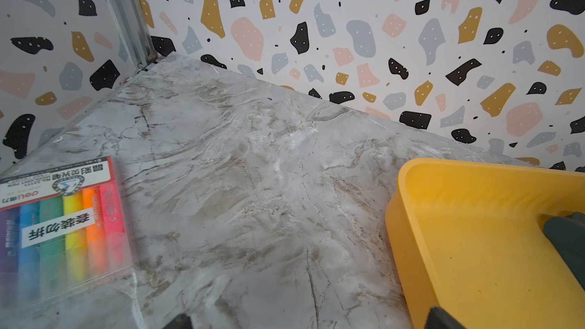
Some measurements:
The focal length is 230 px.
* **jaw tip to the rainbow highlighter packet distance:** 9.1 inches
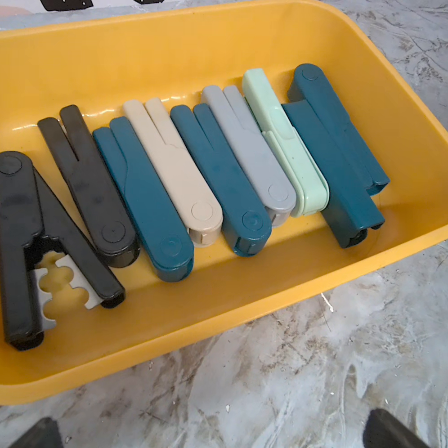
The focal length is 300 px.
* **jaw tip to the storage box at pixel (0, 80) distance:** 10.8 inches
